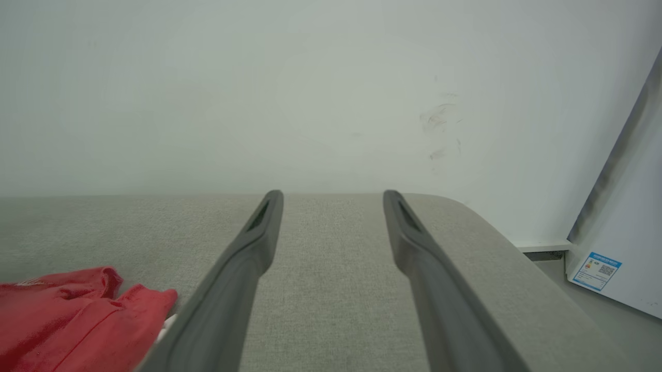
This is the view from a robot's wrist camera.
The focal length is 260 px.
Depth reading at the spot at pixel <337, 151>? [metres]
The depth is 0.611 meters.
What's the camera's distance to the spot at pixel <153, 88>? [metres]
Close to 0.521 meters.
what is distance between the spot at pixel <512, 103> and the spot at pixel <412, 34>
[metres]
Estimated: 0.299 meters.
